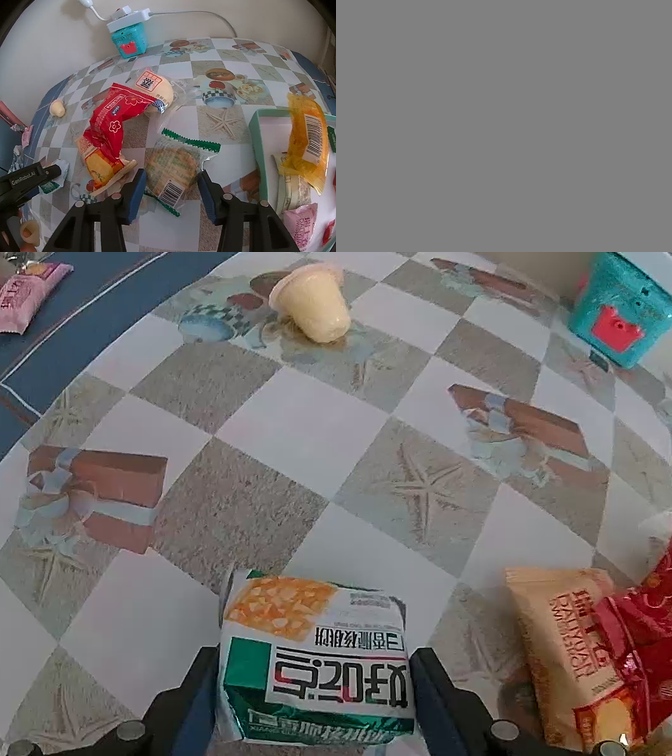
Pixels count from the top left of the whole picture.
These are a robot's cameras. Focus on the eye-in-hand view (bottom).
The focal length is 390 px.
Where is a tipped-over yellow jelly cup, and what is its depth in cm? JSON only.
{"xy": [312, 301], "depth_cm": 18.1}
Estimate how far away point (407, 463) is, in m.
0.180
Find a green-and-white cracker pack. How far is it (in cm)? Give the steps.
Location: (315, 659)
Endpoints: (220, 656), (406, 660)
Size in the image = √((406 − 220)² + (660 − 656)²) = 186 px
True size ≈ 5.6 cm
Depth = focal length × true size ÷ size in the image = 390 × 5.6 ÷ 186 = 11.7 cm
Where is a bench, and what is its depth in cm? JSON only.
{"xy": [252, 500], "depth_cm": 17.0}
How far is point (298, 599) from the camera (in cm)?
12.3
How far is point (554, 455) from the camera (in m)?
0.188
